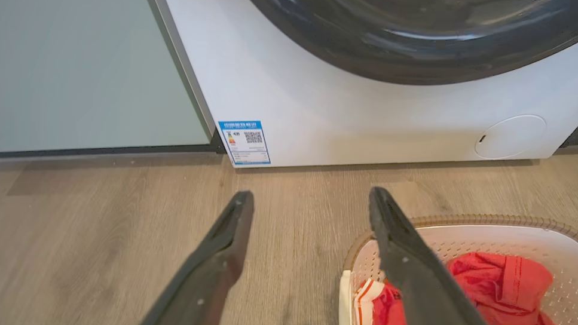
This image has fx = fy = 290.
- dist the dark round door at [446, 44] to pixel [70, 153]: 66.2 centimeters
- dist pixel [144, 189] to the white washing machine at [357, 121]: 42.8 centimeters
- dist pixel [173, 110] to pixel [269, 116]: 14.8 centimeters
